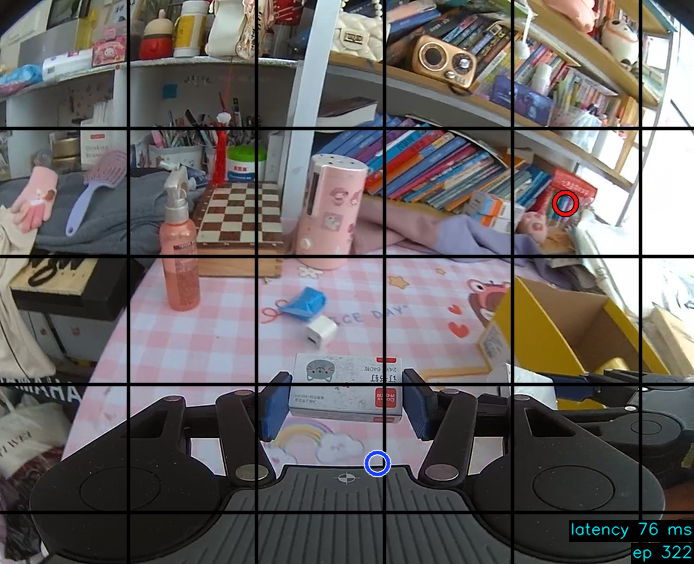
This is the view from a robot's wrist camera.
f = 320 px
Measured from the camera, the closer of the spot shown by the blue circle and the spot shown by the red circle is the spot shown by the blue circle.
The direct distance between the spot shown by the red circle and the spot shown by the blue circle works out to 949 mm.
